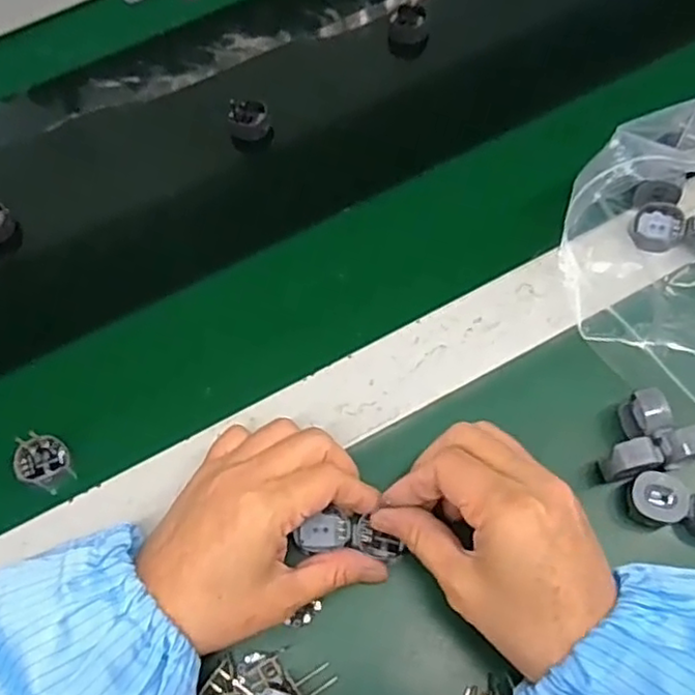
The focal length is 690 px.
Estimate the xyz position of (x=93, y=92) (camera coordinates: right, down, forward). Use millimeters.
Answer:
(-237, -234, 650)

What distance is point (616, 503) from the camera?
1.202ft

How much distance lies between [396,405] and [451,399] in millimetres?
31

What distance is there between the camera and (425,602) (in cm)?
34.5

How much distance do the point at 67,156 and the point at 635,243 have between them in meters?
0.638

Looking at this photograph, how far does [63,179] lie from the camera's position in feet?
2.665

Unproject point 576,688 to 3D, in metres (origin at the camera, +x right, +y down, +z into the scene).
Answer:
(0.088, 0.132, 0.261)

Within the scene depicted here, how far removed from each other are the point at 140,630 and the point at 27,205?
66.0 centimetres

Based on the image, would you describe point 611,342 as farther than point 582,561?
Yes

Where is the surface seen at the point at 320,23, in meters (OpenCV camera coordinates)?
(-0.030, -0.337, 0.758)

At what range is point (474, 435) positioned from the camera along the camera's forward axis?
0.319 meters

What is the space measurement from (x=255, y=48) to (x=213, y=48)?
0.182 feet

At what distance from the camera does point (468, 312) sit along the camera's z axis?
414mm

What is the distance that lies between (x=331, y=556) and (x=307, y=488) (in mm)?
42

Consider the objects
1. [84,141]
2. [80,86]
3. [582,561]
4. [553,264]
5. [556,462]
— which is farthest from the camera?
[84,141]

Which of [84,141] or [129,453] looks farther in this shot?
[84,141]

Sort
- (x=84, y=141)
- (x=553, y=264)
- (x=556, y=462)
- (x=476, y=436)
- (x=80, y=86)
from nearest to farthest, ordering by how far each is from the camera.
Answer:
(x=476, y=436), (x=556, y=462), (x=553, y=264), (x=80, y=86), (x=84, y=141)

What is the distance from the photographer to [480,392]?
0.393 m

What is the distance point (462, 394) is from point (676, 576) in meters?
0.141

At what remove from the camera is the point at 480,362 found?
400mm

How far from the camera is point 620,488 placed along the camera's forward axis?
0.368m

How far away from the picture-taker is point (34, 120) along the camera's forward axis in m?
0.638

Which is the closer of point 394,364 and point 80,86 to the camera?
point 394,364
